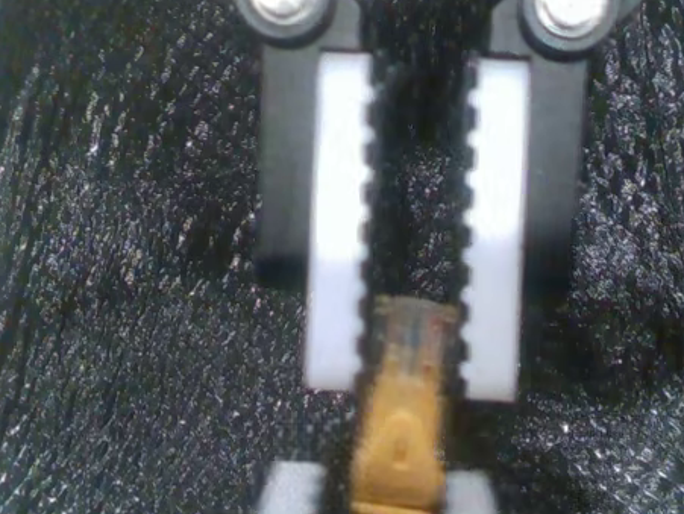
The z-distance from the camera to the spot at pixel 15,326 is 42.5cm.
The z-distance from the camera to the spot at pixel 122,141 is 42.9cm.
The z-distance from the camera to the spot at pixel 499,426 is 37.4cm.
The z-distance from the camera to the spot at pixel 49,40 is 44.6cm.
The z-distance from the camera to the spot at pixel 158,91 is 43.0cm.
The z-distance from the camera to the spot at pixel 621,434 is 36.5cm.
